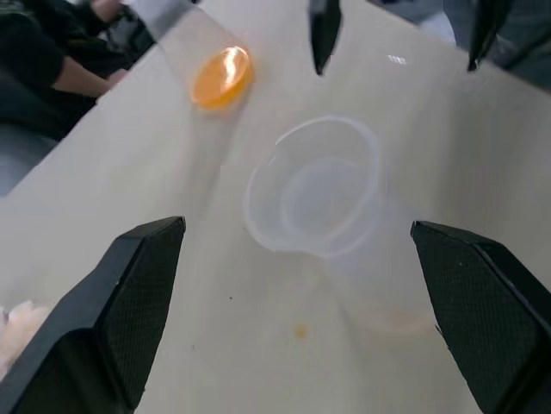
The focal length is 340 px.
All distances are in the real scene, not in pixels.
Q: Measure how far the spot at pixel (510, 270) and the spot at pixel (30, 29) are from each other.
A: 44.6 inches
Q: Measure how far the spot at pixel (479, 285) and the spot at pixel (132, 285) are from each other.
A: 2.8 inches
Q: Measure how far the spot at pixel (524, 391) and the spot at pixel (33, 31) are from each other.
A: 45.1 inches
